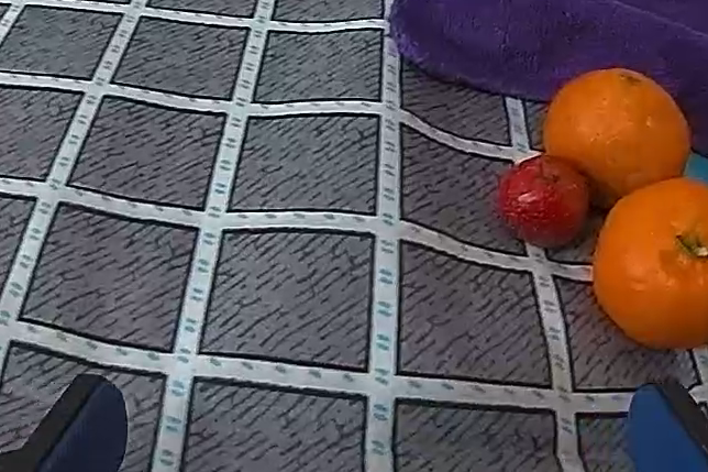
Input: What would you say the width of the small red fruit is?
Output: 2.3 cm
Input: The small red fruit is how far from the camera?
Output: 16.5 cm
